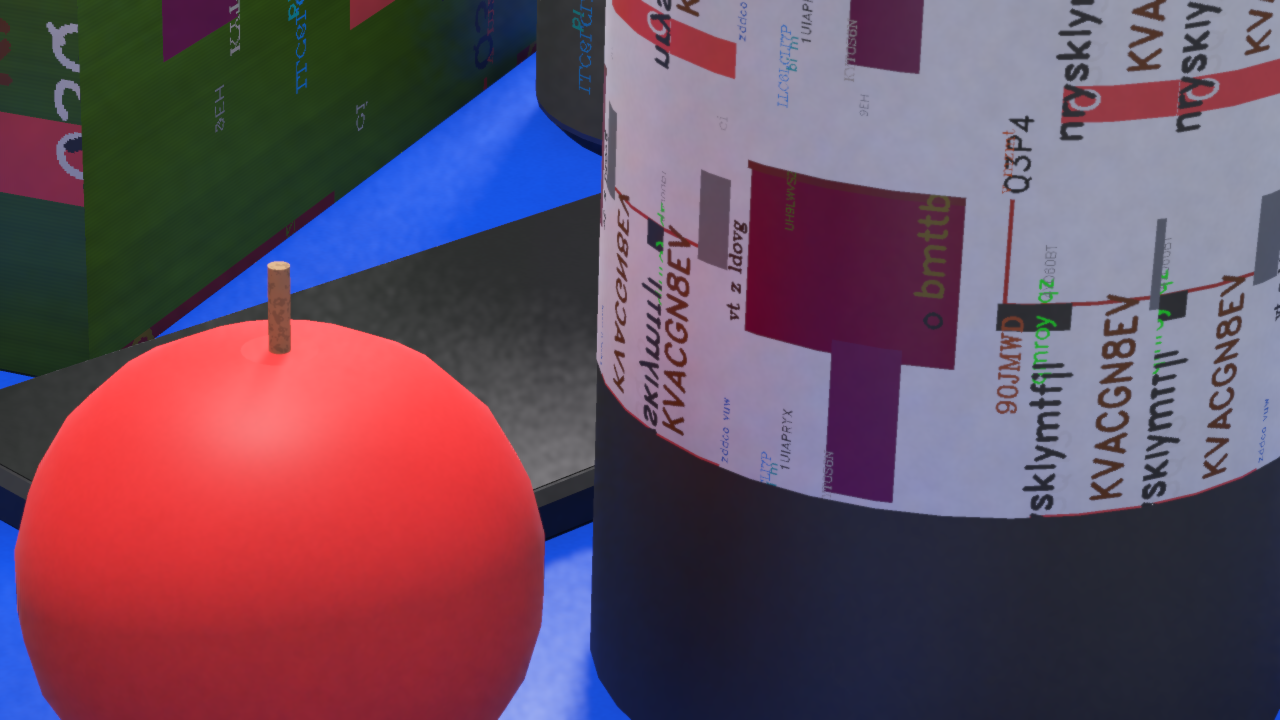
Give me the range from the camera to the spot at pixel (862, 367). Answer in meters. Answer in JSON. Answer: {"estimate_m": 0.405}
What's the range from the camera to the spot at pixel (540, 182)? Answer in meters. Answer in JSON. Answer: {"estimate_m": 0.613}
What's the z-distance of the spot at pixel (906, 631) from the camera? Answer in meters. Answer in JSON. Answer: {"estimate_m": 0.416}
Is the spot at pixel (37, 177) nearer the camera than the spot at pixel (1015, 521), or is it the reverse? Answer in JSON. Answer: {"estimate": "spot at pixel (1015, 521)"}
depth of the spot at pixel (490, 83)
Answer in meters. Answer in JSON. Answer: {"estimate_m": 0.653}
